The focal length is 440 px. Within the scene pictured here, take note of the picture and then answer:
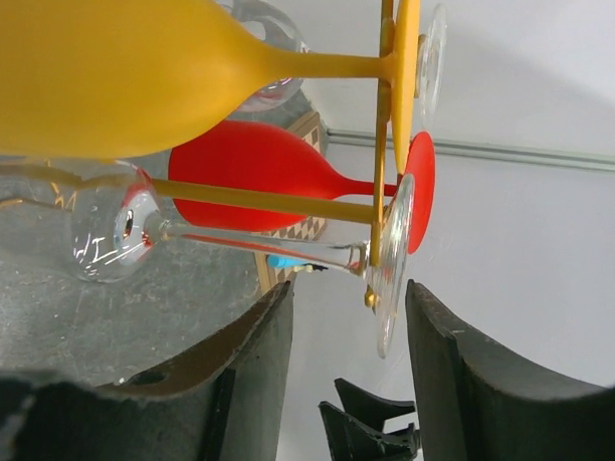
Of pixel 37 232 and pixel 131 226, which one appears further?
pixel 37 232

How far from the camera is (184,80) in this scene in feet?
0.509

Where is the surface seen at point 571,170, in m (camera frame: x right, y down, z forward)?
(0.585, -0.134, 0.905)

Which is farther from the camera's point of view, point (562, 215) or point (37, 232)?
point (562, 215)

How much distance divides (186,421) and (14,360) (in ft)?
1.471

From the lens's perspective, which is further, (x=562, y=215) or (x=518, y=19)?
(x=562, y=215)

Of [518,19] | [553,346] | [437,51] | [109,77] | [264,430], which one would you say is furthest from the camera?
[553,346]

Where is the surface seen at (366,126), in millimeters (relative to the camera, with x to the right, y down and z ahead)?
(141, -248, 1025)

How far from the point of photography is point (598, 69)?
63.6 cm

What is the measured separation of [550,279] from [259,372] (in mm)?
946

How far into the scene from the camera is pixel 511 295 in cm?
89.2

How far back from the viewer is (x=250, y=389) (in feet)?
0.274

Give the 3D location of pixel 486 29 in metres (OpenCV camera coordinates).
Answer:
(0.266, -0.299, 0.618)

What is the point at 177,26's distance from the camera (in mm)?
151

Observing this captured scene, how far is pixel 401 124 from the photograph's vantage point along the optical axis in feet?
0.451

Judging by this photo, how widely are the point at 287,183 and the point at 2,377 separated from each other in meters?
0.259

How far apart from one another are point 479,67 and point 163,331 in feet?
2.103

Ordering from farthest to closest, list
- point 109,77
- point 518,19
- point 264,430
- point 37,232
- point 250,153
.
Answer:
point 518,19, point 37,232, point 250,153, point 109,77, point 264,430

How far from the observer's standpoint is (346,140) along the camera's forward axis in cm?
108.6

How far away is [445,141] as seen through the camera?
3.244 feet

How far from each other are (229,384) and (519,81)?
799mm

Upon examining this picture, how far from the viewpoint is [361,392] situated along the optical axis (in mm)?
623

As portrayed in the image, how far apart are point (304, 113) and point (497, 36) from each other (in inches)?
15.86
